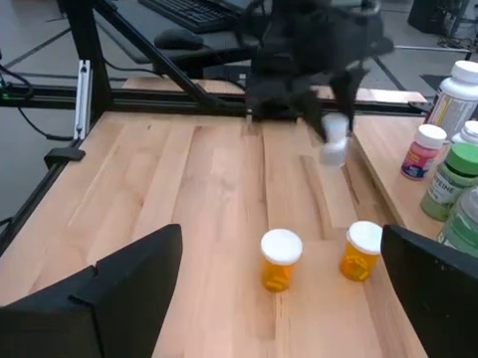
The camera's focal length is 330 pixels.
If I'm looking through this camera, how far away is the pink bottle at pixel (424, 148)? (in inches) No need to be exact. 18
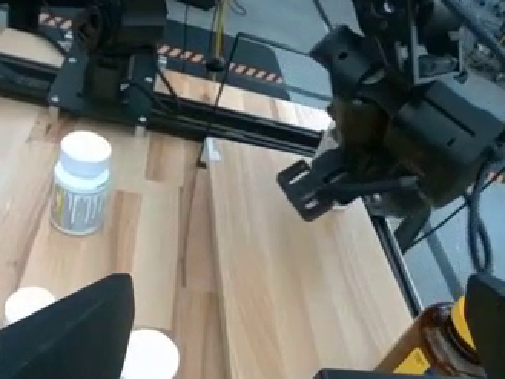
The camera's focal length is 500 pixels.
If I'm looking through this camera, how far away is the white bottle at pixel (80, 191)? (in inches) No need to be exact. 18
